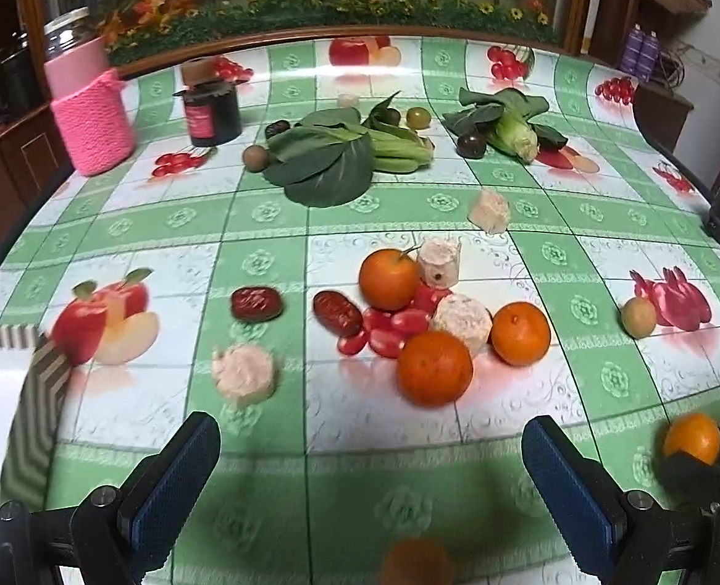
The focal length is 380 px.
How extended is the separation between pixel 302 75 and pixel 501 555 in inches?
20.11

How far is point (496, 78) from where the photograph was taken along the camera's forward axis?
1.422 ft

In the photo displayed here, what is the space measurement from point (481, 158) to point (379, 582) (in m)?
0.334

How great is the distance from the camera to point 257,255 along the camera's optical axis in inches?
9.12

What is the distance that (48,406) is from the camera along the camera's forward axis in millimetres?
140

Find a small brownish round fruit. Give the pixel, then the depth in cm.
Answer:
(415, 576), 9.9 cm

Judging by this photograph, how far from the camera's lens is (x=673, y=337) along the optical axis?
18.9cm

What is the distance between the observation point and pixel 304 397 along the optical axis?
0.167 m

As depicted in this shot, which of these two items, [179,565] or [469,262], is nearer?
[179,565]

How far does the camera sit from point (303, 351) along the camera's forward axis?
0.605 ft

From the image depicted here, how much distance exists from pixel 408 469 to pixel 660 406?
0.488 ft

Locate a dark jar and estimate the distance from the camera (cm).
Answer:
(212,112), 32.0 cm

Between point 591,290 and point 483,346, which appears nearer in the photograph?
point 483,346

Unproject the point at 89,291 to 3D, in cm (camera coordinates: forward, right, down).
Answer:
(21.3, -18.5, -0.4)

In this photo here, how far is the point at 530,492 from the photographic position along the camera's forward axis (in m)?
0.134

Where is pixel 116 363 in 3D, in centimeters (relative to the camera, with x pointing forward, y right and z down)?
(17.6, -13.5, 3.7)

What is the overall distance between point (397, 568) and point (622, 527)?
3.03 inches

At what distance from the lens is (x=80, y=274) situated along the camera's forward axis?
0.737 feet

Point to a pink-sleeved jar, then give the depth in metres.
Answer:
(91, 112), 0.279 metres

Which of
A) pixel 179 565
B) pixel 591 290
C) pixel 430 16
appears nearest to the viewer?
pixel 179 565
